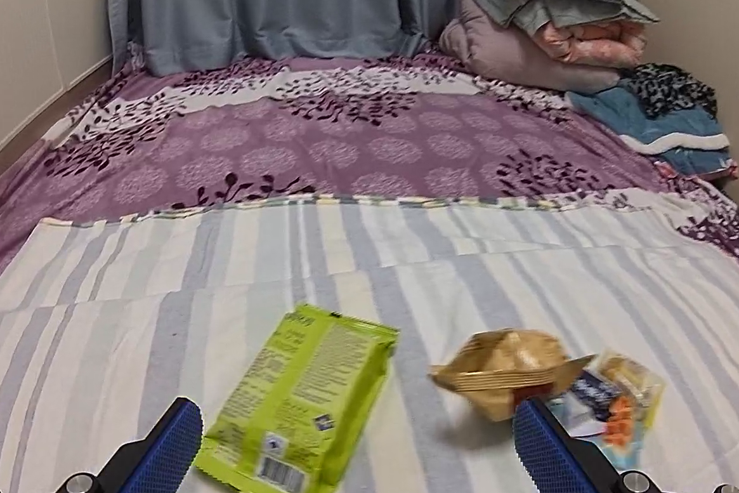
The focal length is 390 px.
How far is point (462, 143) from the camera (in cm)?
70.8
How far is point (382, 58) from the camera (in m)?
1.107
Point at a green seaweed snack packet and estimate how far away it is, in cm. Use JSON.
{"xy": [282, 439], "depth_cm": 19.2}
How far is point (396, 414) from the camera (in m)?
0.246
